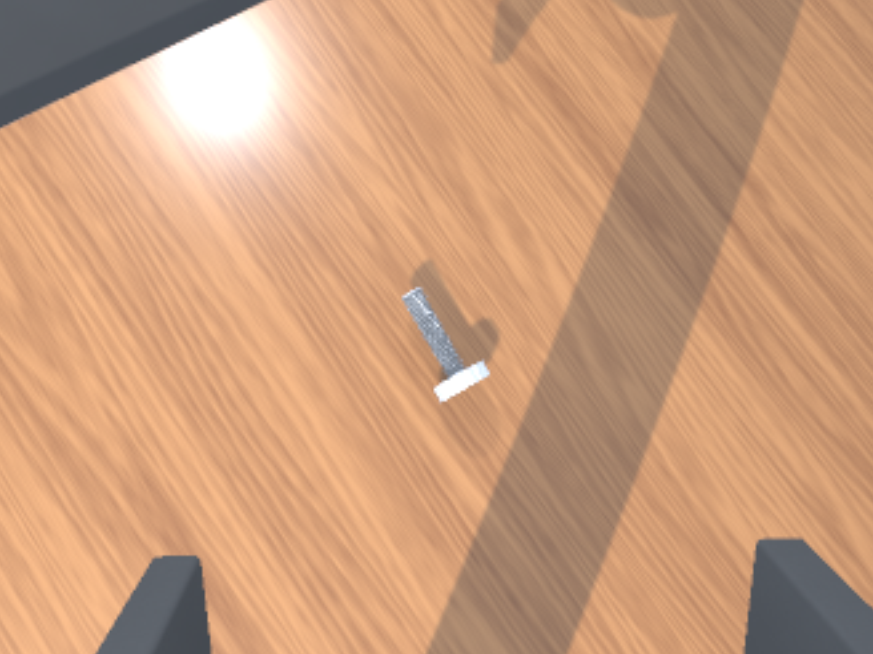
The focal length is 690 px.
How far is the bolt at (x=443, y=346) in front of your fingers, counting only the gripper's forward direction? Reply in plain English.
It's 23.4 centimetres.
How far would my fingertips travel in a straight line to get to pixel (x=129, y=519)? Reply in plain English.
25.6 centimetres away.
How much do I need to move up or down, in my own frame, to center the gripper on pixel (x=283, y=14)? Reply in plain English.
Around 14.6 centimetres up, I think.
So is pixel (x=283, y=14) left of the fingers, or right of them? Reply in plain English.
Left, I think.
